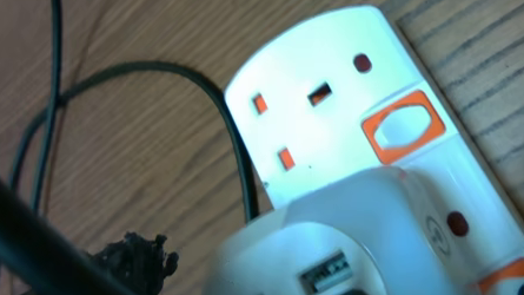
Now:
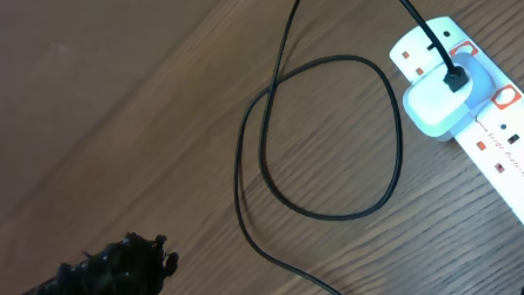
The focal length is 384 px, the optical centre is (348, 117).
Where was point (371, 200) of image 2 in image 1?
out of view
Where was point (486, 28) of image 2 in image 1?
[478, 45]
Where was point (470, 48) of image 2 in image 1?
[421, 119]
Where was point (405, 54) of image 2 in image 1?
[259, 103]
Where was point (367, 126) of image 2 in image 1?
[201, 233]
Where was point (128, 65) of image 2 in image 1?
out of view
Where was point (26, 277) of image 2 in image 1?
out of view
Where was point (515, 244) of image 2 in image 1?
out of view
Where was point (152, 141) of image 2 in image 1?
out of view
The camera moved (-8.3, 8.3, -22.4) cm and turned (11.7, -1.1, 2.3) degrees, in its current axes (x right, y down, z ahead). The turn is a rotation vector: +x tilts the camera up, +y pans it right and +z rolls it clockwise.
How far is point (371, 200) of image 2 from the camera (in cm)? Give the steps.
In image 1: out of view, so can't triangulate
Depth by eye ≈ 37.0 cm
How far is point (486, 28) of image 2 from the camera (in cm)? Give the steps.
In image 1: (478, 45)
Lens distortion: small
Without the rotation = (478, 45) rotated by (-11.7, 1.1, -2.3) degrees = (482, 119)
Parallax in y = 119 − 28 = 91 px
Pixels from centre = 119 − 117 = 2 px
Depth = (focal length × move down − pixels from centre × move ahead) ÷ parallax = (384 × 8.3 − 2 × (-22.4)) ÷ 91 = (3187.2 − (-44.8)) ÷ 91 = 3232 ÷ 91 = 35.5 cm
